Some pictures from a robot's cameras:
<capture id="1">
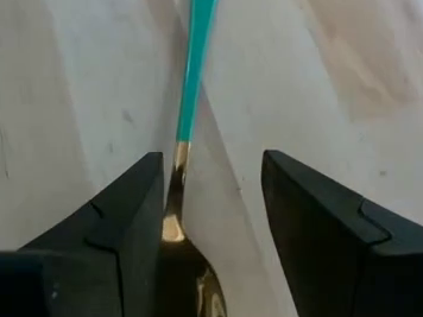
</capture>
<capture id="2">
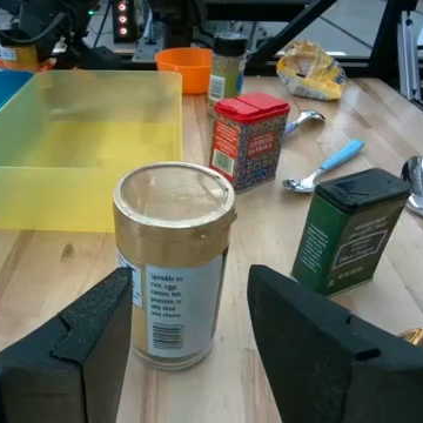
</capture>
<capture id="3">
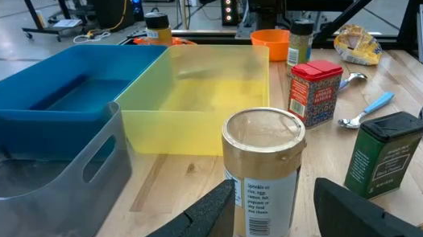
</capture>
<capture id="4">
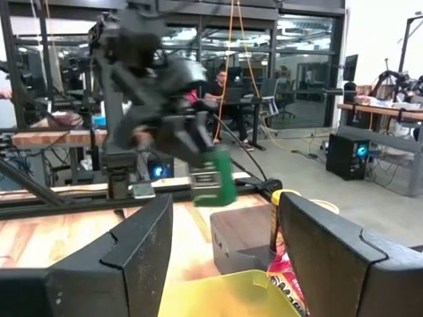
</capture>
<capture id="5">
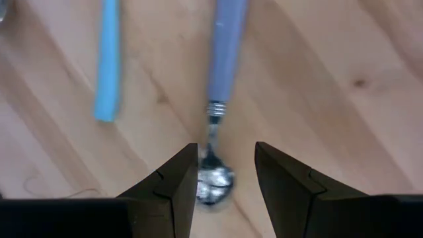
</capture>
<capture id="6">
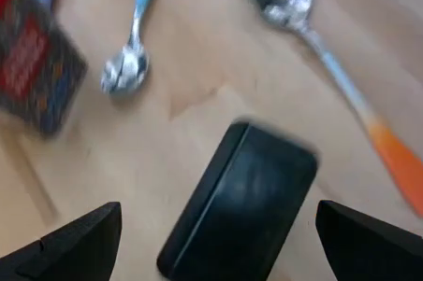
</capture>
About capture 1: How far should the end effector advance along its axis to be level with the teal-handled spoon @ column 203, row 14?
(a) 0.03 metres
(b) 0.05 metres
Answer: (b)
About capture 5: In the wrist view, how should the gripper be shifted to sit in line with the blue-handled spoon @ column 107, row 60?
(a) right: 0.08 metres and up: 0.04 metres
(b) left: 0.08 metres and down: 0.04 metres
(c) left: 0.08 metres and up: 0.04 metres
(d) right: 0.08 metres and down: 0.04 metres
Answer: (c)
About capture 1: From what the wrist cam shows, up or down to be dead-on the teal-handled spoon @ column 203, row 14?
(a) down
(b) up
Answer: (b)
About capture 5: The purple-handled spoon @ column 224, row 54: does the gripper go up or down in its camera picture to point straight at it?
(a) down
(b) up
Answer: (b)
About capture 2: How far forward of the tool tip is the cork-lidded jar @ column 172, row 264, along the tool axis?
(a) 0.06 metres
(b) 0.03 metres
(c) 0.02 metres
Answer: (a)
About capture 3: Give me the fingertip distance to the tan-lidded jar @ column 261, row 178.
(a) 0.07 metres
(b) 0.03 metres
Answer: (a)
